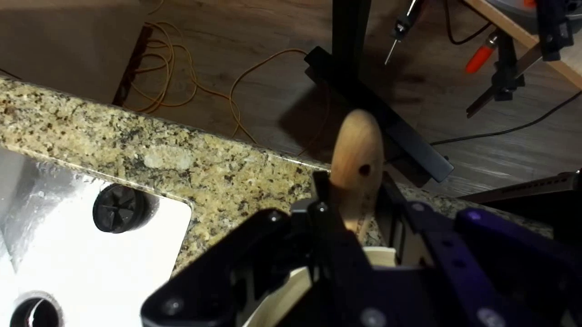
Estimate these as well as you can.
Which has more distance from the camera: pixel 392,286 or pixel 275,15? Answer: Pixel 275,15
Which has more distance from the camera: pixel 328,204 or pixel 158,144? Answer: Pixel 158,144
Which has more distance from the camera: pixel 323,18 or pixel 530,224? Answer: Pixel 323,18
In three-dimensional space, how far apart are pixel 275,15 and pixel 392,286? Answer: 57.5 in
